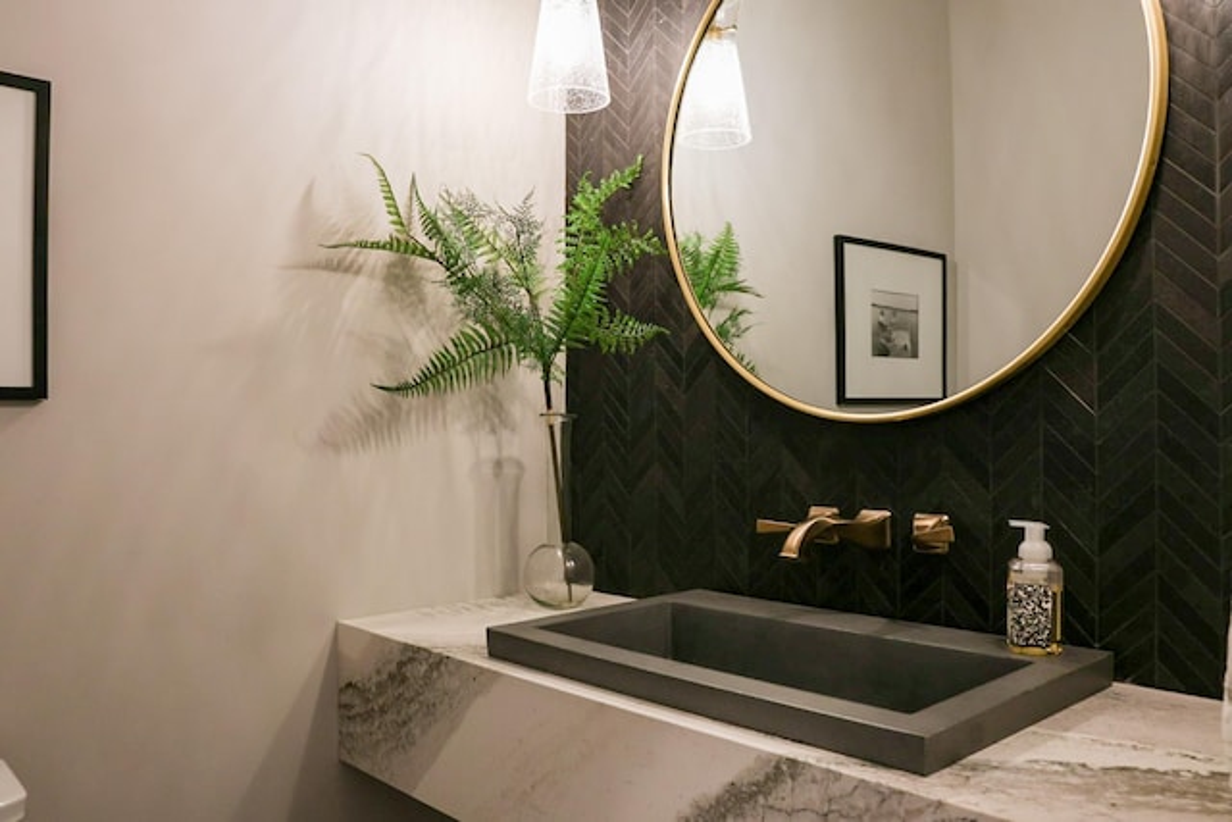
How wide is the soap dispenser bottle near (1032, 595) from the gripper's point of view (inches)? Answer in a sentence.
The real width of the soap dispenser bottle near (1032, 595) is roughly 2.6 inches.

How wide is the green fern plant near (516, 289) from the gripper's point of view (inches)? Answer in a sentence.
The real width of the green fern plant near (516, 289) is roughly 18.6 inches.

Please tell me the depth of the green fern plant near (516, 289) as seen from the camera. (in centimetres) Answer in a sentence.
The estimated depth of the green fern plant near (516, 289) from the camera is 229.1 centimetres.

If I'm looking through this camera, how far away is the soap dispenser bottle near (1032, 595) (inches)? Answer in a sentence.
The soap dispenser bottle near (1032, 595) lies at roughly 70.1 inches from the camera.

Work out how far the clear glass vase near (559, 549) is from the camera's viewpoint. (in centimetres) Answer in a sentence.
The clear glass vase near (559, 549) has a depth from the camera of 222.5 centimetres.

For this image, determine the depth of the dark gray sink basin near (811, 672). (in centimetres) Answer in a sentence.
Seen from the camera, the dark gray sink basin near (811, 672) lies at a depth of 197.9 centimetres.

